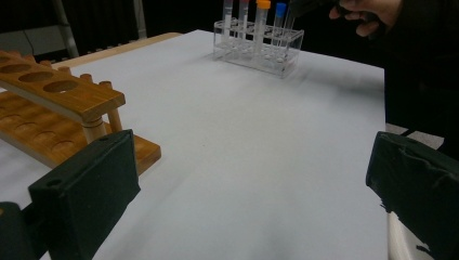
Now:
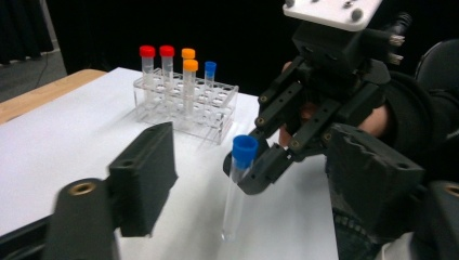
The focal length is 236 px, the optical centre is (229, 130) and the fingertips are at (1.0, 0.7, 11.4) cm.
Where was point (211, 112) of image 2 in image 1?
[278, 47]
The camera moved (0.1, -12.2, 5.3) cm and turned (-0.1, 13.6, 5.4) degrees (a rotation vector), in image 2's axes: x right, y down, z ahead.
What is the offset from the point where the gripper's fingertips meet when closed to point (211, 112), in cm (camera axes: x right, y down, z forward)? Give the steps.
Same point in image 1: (278, 47)
Lens distortion: small
Corrected for the turn = (278, 47) rotated by (0.1, -13.6, -5.4) degrees = (214, 46)
Shift in y = 46 - 112 = -66 px
Pixels from centre = 46 - 130 = -84 px
Depth = (focal length * move down - pixels from centre * move ahead) / shift = (236 * (-12.2) - (-84) * 5.3) / (-66) = (-2879.2 - (-445.2)) / (-66) = -2434 / (-66) = 36.9 cm
Right of the camera = (x - centre x) * depth / focal length = (211 - 229) * 36.9 / 236 = -2.8 cm
Down from the camera = (y - centre y) * depth / focal length = (112 - 130) * 36.9 / 236 = -2.8 cm
Offset = (right, down, depth) - fingertips = (-2.8, -2.8, 36.9) - (1.0, 0.7, 11.4) = (-3.8, -3.5, 25.5) cm
Would the fingertips close on that exact spot? no
